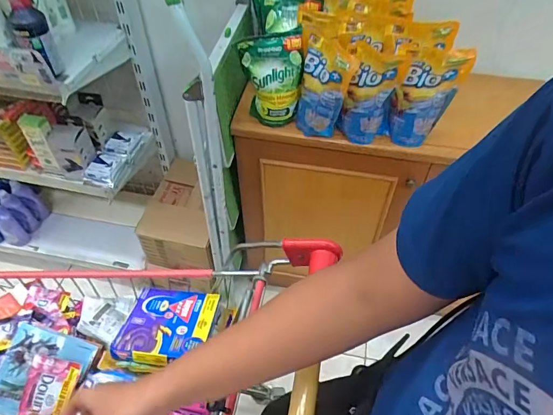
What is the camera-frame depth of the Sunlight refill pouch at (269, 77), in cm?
90.7
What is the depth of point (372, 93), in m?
0.85
